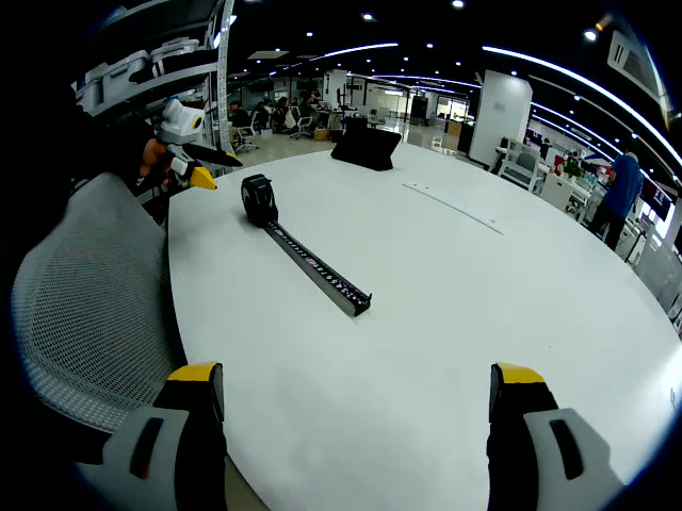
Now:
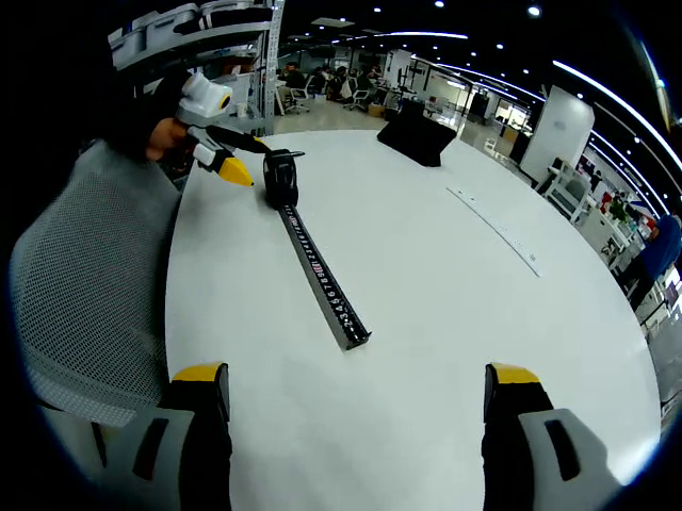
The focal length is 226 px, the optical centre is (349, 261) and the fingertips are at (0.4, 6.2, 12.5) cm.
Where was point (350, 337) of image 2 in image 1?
[354, 303]
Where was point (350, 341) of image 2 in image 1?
[354, 306]
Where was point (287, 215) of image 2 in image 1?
[272, 230]
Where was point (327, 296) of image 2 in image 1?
[327, 279]
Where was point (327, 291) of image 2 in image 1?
[325, 276]
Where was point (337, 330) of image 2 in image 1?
[341, 301]
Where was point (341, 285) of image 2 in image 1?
[334, 271]
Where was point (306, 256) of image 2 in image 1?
[299, 255]
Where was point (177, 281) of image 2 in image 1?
[183, 297]
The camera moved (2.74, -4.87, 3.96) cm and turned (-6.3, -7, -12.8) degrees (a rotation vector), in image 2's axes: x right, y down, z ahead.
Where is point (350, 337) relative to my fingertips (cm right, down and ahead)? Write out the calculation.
In image 1: (354, 303)
Lens distortion: small
With the camera's turn undone = (354, 303) rotated by (6.3, 7, 12.8) degrees = (375, 281)
Disparity in y = 281 - 337 = -56 px
Pixels from centre = 281 - 261 = 20 px
Depth = (focal length * move down - pixels from centre * move ahead) / disparity = (226 * (-4.87) - 20 * 3.96) / (-56) = (-1100.62 - 79.2) / (-56) = -1179.82 / (-56) = 21.1 cm
Right of the camera: about 0.1 cm
Down from the camera: about 7.4 cm
Offset = (right, down, depth) - fingertips = (0.1, 7.4, 21.1) - (0.4, 6.2, 12.5) = (-0.3, 1.2, 8.6) cm
Between the fingers? no
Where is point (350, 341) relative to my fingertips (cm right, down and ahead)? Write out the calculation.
In image 1: (354, 306)
Lens distortion: small
With the camera's turn undone = (354, 306) rotated by (6.3, 7, 12.8) degrees = (374, 284)
Disparity in y = 284 - 341 = -57 px
Pixels from centre = 284 - 261 = 23 px
Depth = (focal length * move down - pixels from centre * move ahead) / disparity = (226 * (-4.87) - 23 * 3.96) / (-57) = (-1100.62 - 91.08) / (-57) = -1191.7 / (-57) = 20.9 cm
Right of the camera: about 0.0 cm
Down from the camera: about 7.7 cm
Offset = (right, down, depth) - fingertips = (0.0, 7.7, 20.9) - (0.4, 6.2, 12.5) = (-0.4, 1.5, 8.4) cm
Between the fingers? no
